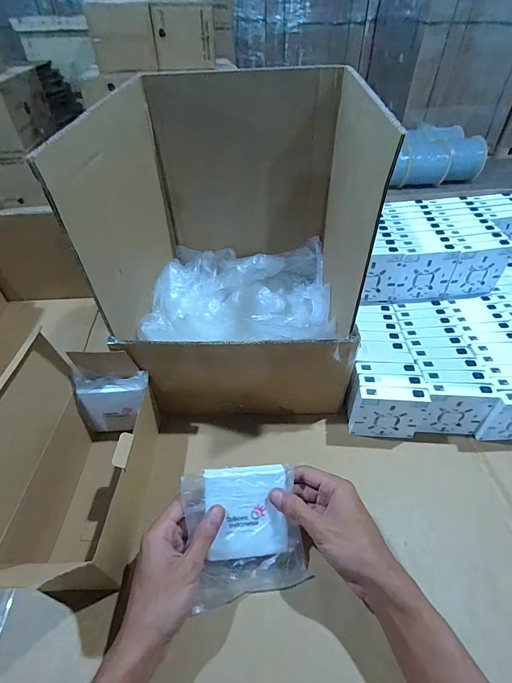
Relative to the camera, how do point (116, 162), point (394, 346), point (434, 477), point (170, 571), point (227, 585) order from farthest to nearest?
point (394, 346) → point (434, 477) → point (116, 162) → point (227, 585) → point (170, 571)

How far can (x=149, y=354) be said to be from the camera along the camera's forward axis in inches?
17.15

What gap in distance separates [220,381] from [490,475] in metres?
0.37

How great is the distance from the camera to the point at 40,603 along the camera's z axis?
350mm

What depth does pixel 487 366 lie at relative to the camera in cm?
47.5

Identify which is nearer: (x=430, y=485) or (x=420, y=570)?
(x=420, y=570)

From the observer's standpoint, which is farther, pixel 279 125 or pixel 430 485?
pixel 279 125

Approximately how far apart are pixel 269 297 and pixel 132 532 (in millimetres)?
408

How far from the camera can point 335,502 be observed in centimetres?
34.6

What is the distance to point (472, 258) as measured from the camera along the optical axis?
0.53 meters

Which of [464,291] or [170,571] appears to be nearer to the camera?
[170,571]

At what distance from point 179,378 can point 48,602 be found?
0.864 feet

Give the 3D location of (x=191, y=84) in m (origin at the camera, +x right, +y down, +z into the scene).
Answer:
(-0.089, -0.357, 0.486)

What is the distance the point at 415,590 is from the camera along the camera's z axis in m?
0.29

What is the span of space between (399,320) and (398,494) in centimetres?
25.1

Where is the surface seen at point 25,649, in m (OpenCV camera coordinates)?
(-0.218, 0.292, 0.332)

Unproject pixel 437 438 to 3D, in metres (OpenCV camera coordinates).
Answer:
(0.256, 0.137, 0.493)

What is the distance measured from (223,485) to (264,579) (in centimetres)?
10.5

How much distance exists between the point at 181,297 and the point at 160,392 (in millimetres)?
189

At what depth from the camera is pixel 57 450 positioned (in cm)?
40.9

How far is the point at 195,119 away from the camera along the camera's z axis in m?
0.52

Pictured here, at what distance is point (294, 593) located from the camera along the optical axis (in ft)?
1.19

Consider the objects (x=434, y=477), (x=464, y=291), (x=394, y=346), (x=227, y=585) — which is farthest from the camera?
(x=464, y=291)
